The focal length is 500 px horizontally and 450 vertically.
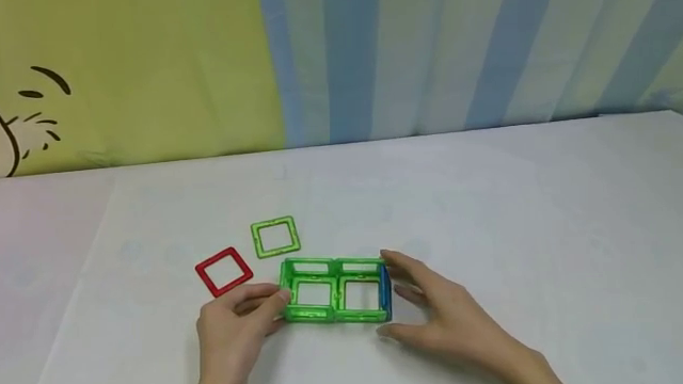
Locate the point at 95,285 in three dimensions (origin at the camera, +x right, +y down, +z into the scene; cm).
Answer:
(-29.8, 12.5, 57.9)

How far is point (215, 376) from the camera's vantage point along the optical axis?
1.358 ft

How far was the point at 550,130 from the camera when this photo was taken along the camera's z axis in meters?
0.73

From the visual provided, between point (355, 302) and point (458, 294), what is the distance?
12.7 cm

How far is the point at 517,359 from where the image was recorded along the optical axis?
1.434 ft

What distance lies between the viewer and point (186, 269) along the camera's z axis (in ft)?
1.94

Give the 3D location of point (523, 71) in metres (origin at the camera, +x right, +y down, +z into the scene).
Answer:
(0.223, -0.165, 0.645)

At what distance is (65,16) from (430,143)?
481 millimetres

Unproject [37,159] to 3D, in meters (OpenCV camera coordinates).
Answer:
(-0.424, -0.051, 0.670)

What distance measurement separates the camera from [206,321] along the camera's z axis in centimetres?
45.5

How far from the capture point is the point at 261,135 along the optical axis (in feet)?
2.23

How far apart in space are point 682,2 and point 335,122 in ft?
1.36

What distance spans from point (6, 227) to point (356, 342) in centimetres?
48.5

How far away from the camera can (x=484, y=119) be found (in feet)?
2.34

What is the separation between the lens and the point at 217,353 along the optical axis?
42.7 cm

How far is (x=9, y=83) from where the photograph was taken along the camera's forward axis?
542mm

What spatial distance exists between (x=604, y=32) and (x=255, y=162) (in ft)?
1.52
